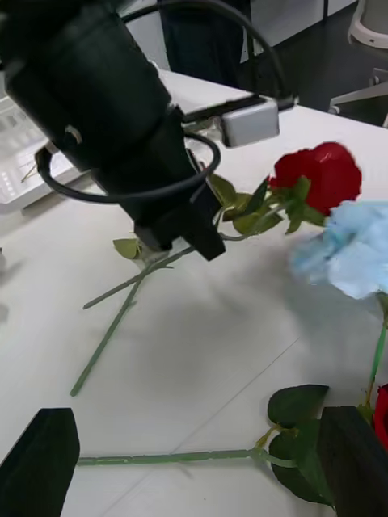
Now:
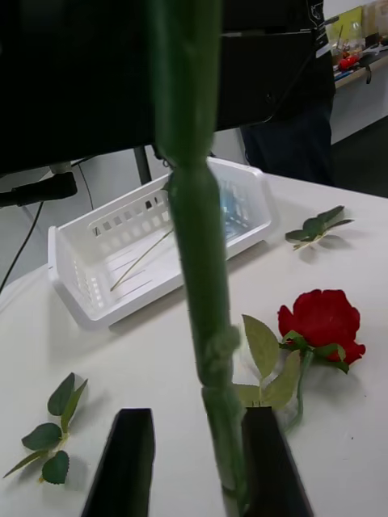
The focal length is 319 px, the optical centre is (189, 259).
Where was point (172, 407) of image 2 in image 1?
[75, 261]
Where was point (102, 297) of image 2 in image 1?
[13, 188]
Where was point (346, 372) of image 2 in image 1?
hidden
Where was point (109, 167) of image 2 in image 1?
hidden
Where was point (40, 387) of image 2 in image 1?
out of view
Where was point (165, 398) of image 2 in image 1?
[70, 257]
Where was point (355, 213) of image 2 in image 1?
hidden
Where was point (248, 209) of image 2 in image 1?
hidden
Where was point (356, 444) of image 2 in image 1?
[199, 265]
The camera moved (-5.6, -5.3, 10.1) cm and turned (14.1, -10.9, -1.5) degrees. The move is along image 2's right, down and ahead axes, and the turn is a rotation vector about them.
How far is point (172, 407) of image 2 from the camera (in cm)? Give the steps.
Same point in image 1: (75, 261)
Lens distortion: small
Without the rotation = (75, 261) rotated by (-14.1, 10.9, 1.5) degrees = (137, 337)
Shift in y = 337 − 407 = -70 px
Pixels from centre = 337 − 259 = 78 px
Depth = (focal length × move down − pixels from centre × move ahead) ÷ shift = (319 × (-5.3) − 78 × 10.1) ÷ (-70) = (-1690.7 − 787.8) ÷ (-70) = -2478.5 ÷ (-70) = 35.4 cm
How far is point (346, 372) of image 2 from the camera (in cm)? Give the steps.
Same point in image 1: hidden, so can't triangulate
Depth by eye ≈ 30.4 cm
